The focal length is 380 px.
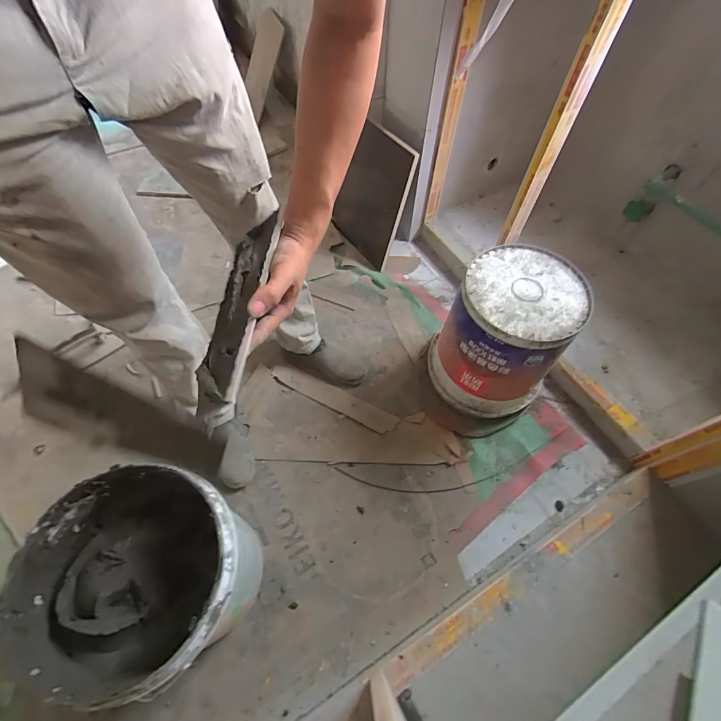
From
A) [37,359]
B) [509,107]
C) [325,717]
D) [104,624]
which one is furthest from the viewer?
[509,107]

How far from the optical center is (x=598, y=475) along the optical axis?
1.01 metres

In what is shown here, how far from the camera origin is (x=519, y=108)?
1.16 m

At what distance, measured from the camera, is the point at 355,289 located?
128.2 centimetres

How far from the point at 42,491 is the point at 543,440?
132.0 cm

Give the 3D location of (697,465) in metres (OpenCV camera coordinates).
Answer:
(0.773, 0.240, 0.870)

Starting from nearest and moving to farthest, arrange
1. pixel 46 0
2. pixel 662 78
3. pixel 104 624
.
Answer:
pixel 46 0 → pixel 104 624 → pixel 662 78

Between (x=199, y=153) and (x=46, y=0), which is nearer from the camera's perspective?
(x=46, y=0)

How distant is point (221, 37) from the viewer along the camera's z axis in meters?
0.55

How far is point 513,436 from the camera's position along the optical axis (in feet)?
3.44

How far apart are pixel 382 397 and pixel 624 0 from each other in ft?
3.00

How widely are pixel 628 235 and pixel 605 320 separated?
323 mm

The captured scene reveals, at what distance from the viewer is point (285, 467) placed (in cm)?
98.9

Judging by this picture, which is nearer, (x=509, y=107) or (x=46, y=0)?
(x=46, y=0)

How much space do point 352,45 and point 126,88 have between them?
29.8 cm

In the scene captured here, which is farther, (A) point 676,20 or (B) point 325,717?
(A) point 676,20

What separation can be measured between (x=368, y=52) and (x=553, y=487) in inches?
40.40

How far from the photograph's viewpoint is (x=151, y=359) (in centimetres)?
76.0

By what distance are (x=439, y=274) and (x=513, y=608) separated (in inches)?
38.70

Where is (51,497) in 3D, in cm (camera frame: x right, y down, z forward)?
(-78.4, 34.8, 96.3)

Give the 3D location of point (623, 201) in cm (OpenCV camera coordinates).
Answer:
(87.6, -52.9, 126.5)

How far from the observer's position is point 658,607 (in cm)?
75.0

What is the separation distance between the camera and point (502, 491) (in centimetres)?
97.6
